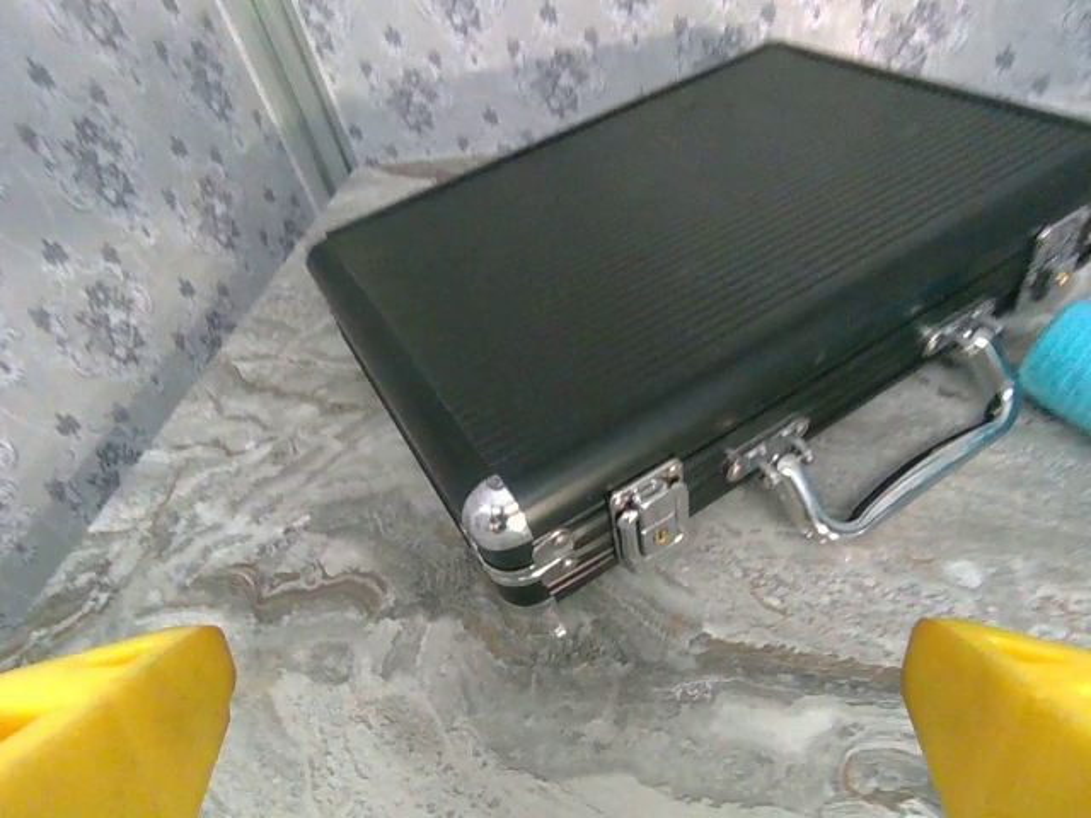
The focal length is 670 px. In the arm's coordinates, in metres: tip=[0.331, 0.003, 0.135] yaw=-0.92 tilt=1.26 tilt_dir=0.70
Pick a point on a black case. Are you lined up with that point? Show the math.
Black case: pixel (682, 288)
Going straight down, the gripper lands: below the picture
Offset right in the picture ≈ 0.035 m
Offset up in the picture ≈ 0.161 m
Picture right, in the arm's axes = (cos(yaw), sin(yaw)) = (cos(-0.92), sin(-0.92)) = (0.606, -0.796)
Picture up, in the arm's axes = (-sin(yaw), cos(yaw)) = (0.796, 0.606)
Move = offset right × picture right + offset up × picture up = 0.035 × (0.606, -0.796) + 0.161 × (0.796, 0.606) = (0.149, 0.070) m
New position = tip + move = (0.331, 0.003) + (0.149, 0.070) = (0.480, 0.073) m
Distance to move = √(0.149² + 0.070²) = 0.165 m
Lined up (within 0.02 m)? 0.165 ≥ 0.02, so no
